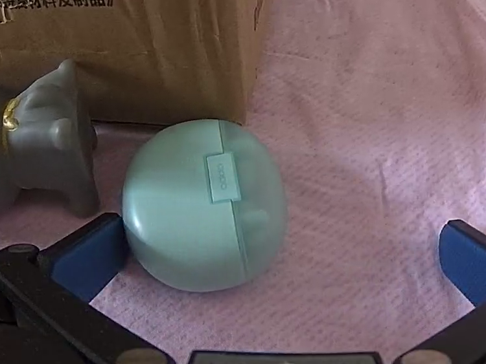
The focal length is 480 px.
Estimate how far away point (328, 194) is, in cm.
16.4
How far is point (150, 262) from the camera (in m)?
0.118
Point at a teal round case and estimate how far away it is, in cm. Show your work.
Pixel: (205, 204)
Edges: (124, 224), (283, 187)
Span in the image = sqrt((283 - 124)**2 + (224 - 187)**2) = 163 px
Actual span ~ 4.3 cm
Distance = focal length * actual span / span in the image = 480 * 4.3 / 163 = 12.7 cm
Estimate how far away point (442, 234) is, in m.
0.141
